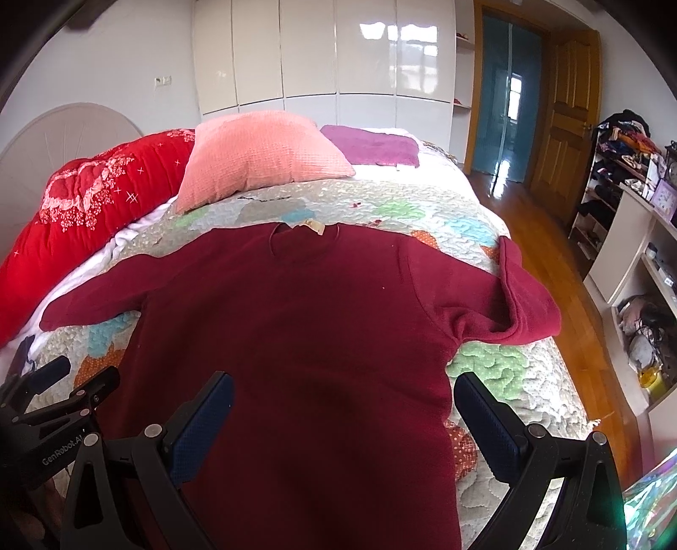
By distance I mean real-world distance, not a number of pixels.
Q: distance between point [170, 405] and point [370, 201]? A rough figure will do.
458 mm

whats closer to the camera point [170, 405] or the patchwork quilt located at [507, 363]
point [170, 405]

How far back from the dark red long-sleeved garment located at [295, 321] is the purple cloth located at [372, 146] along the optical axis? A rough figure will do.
457 mm

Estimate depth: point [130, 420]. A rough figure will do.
161 mm

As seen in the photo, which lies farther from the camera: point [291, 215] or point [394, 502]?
point [291, 215]

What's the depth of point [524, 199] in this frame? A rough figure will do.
1990 mm

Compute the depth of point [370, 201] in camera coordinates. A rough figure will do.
474 mm

